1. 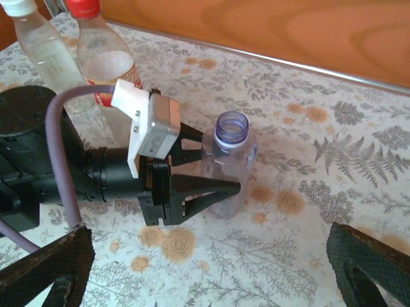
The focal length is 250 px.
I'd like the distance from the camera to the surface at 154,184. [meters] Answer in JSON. {"estimate_m": 0.236}
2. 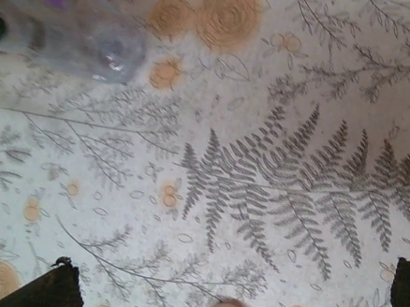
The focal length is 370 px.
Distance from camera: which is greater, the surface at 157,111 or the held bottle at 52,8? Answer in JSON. {"estimate": "surface at 157,111"}
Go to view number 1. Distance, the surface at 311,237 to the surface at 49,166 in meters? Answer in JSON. {"estimate_m": 0.323}
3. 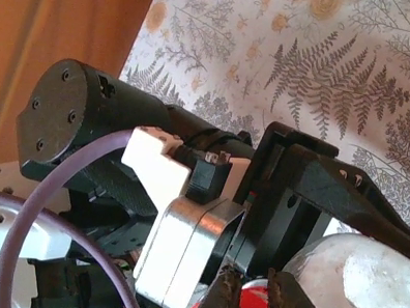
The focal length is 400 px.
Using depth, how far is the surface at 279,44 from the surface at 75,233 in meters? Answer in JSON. {"estimate_m": 0.278}
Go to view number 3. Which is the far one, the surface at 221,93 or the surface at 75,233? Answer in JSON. {"estimate": "surface at 221,93"}
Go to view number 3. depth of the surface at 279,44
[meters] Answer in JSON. {"estimate_m": 0.418}
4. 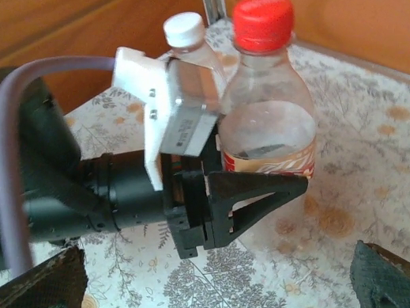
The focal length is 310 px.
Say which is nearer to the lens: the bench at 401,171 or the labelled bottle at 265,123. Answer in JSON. {"estimate": "labelled bottle"}
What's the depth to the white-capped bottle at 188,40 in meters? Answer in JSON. {"estimate_m": 0.308}
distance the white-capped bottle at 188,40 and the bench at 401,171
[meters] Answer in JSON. {"estimate_m": 0.296}
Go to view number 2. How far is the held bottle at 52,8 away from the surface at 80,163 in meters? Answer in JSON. {"estimate_m": 0.123}
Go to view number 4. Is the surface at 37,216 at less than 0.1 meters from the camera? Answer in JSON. {"estimate": false}
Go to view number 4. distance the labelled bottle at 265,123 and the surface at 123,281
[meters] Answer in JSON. {"estimate_m": 0.271}
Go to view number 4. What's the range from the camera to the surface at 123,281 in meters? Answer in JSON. {"estimate_m": 0.356}
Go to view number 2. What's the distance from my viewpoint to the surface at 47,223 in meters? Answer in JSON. {"estimate_m": 0.278}
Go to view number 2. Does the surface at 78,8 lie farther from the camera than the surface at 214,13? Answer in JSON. {"estimate": false}
